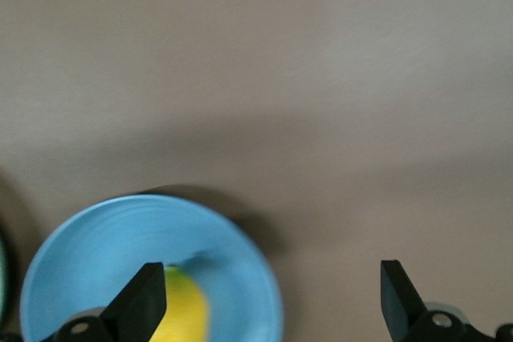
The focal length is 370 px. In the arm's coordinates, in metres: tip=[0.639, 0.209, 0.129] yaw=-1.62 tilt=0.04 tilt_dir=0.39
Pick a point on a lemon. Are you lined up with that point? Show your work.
Lemon: at (179, 336)
Going straight down, the gripper lands at: (286, 192)
Gap right in the image ≈ -0.074 m
Gap up in the image ≈ -0.087 m
Image right, in the arm's axes = (cos(yaw), sin(yaw)) = (cos(-1.62), sin(-1.62)) = (-0.049, -0.999)
Image up, in the arm's axes = (-sin(yaw), cos(yaw)) = (0.999, -0.049)
Move = gap right * image right + gap up * image up = -0.074 * (-0.049, -0.999) + (-0.087) * (0.999, -0.049) = (-0.083, 0.078) m
New position = tip + move = (0.639, 0.209) + (-0.083, 0.078) = (0.556, 0.287) m
Distance to move = sqrt((-0.083)^2 + 0.078^2) = 0.114 m
Lined up (within 0.02 m)? 0.114 >= 0.02, so no
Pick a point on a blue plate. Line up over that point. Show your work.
Blue plate: at (93, 254)
Going straight down, the gripper lands at: (286, 192)
Gap right in the image ≈ -0.158 m
Gap up in the image ≈ -0.047 m
Image right, in the arm's axes = (cos(yaw), sin(yaw)) = (cos(-1.62), sin(-1.62)) = (-0.049, -0.999)
Image up, in the arm's axes = (-sin(yaw), cos(yaw)) = (0.999, -0.049)
Move = gap right * image right + gap up * image up = -0.158 * (-0.049, -0.999) + (-0.047) * (0.999, -0.049) = (-0.039, 0.160) m
New position = tip + move = (0.639, 0.209) + (-0.039, 0.160) = (0.600, 0.369) m
Distance to move = sqrt((-0.039)^2 + 0.160^2) = 0.165 m
Lined up to begin with (within 0.02 m)? 0.165 >= 0.02, so no
